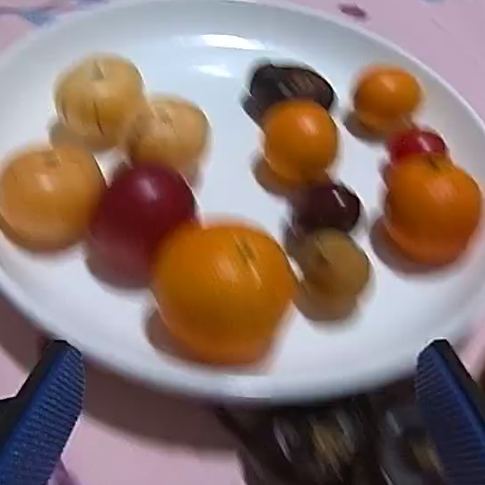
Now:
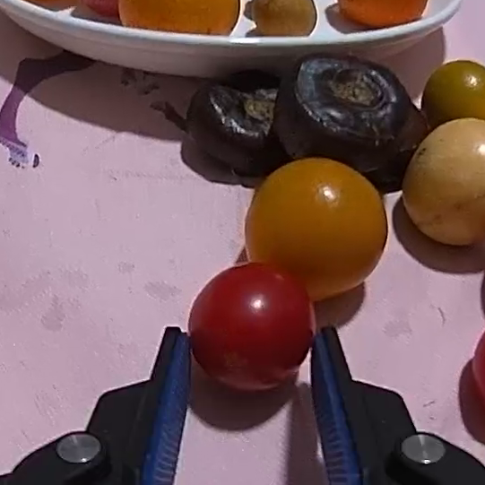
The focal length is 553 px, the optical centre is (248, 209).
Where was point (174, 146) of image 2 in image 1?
[234, 465]
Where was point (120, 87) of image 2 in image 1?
hidden
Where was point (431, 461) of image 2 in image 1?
on the gripper
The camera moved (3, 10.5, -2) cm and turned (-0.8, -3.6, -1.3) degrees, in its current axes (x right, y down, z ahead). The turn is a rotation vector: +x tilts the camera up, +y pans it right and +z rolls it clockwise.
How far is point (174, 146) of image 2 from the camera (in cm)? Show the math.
Match in image 1: (234, 465)
Lens distortion: too large to triangulate
Depth: about 19.1 cm
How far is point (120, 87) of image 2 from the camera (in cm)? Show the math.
Match in image 1: hidden, so can't triangulate
Depth: about 21.3 cm
